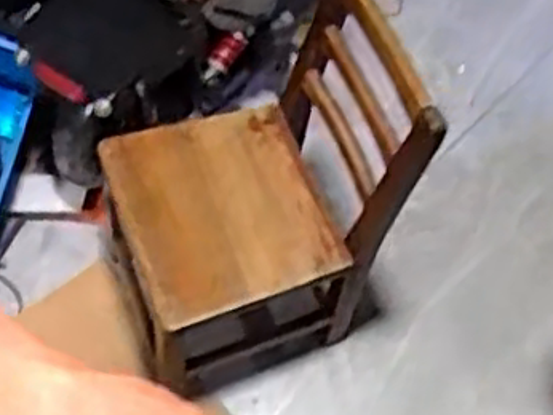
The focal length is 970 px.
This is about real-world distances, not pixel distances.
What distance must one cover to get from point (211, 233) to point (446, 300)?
1.708 ft

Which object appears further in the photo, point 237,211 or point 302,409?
point 302,409

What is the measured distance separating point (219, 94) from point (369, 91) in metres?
0.39

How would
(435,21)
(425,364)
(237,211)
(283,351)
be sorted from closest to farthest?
(237,211), (283,351), (425,364), (435,21)

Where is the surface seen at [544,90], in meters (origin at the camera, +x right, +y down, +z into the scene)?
(0.478, -0.209, 1.750)

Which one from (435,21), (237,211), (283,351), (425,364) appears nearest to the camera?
(237,211)

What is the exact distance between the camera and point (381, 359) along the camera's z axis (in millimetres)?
1453

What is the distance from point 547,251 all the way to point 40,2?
3.018 ft

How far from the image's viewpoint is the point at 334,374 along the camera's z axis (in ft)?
4.80

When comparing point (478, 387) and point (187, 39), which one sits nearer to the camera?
point (187, 39)

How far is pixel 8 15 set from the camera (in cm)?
161.5

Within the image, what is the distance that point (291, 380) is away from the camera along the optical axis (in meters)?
1.49

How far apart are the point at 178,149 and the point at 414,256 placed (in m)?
0.51

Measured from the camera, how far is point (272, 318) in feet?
4.76

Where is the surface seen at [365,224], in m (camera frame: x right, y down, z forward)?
(0.110, 0.021, 1.206)

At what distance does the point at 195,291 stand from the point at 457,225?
54.7 cm

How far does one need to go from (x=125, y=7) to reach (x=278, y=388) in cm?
62.7

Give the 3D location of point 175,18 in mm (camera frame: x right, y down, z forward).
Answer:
(-146, -271, 1403)

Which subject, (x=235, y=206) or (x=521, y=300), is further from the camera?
(x=521, y=300)

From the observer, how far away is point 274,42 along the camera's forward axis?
1.58m

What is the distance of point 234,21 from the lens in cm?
145.0

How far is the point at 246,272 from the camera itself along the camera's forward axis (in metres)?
1.24

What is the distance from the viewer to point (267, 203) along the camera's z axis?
1.28m
